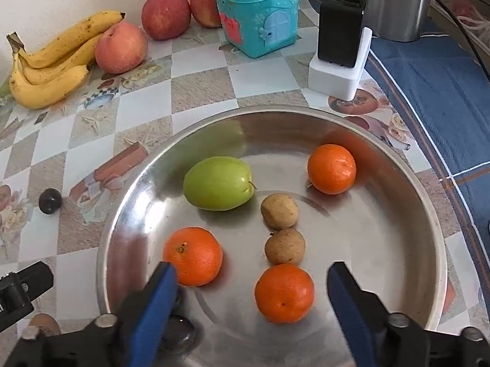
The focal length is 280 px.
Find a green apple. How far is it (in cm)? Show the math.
Location: (218, 183)
Endpoints: (183, 192), (252, 176)
Apparent span = √((252 − 183)² + (192 − 176)²) = 71 px
True span ≈ 5.1 cm
Depth = focal length × true span ÷ apparent span = 280 × 5.1 ÷ 71 = 20.1 cm
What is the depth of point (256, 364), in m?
0.158
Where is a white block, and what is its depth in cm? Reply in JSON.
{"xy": [335, 80], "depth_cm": 23.6}
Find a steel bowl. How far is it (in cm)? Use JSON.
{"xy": [408, 246], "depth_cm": 16.7}
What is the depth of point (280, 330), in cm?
16.7
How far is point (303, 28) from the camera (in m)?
0.318
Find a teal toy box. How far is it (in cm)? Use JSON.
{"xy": [258, 13], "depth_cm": 23.7}
